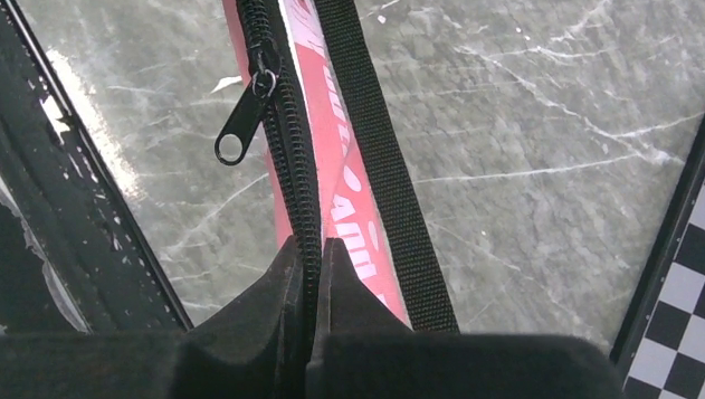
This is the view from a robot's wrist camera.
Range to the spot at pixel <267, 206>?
around 0.396 m

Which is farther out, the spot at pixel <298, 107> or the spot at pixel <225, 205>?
the spot at pixel <225, 205>

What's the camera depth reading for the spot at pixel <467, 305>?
around 0.426 m

